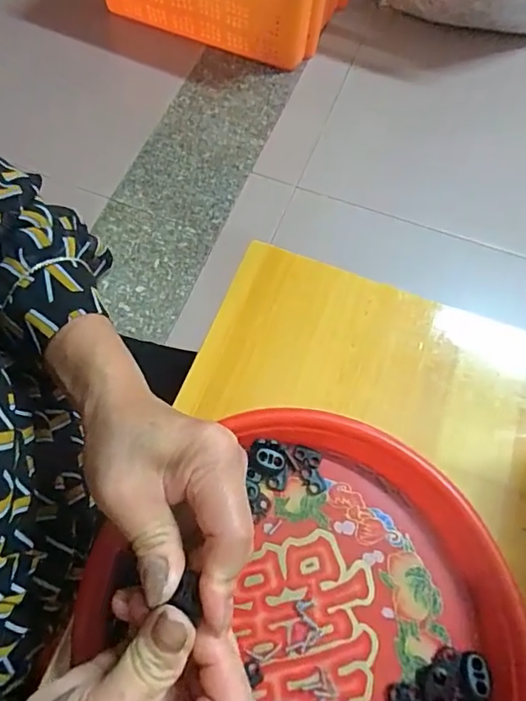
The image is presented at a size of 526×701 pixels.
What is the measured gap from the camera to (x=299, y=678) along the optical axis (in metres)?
0.308

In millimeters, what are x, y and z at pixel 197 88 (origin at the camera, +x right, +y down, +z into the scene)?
(-163, -633, 1136)

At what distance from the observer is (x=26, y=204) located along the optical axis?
0.299m

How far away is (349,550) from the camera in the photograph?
33.2 cm

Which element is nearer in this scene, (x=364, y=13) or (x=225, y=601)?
(x=225, y=601)

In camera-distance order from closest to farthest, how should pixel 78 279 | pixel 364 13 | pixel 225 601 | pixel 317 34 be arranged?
pixel 225 601 < pixel 78 279 < pixel 317 34 < pixel 364 13

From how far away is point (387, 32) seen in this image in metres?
1.265

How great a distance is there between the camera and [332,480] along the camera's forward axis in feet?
1.130

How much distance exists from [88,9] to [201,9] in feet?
1.344

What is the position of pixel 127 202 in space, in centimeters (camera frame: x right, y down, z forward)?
(-29.1, -31.9, 101.9)

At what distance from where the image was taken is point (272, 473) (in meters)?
0.339

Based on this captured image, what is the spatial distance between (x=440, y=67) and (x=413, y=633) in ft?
4.367

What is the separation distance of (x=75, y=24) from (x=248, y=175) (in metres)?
0.805

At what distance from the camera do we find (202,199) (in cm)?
102.8

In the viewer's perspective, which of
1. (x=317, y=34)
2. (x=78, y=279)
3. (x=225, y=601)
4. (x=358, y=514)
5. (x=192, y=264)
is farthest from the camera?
(x=317, y=34)

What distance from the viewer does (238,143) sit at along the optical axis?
42.79 inches

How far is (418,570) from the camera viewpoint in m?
0.331

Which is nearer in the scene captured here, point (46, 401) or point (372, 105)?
point (46, 401)

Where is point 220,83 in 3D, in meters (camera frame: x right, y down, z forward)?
(-0.107, -0.643, 1.138)

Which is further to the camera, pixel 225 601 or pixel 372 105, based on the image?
pixel 372 105

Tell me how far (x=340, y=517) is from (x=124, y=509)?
0.156 m

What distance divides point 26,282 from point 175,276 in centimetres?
67.2

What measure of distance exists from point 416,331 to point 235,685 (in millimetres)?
248
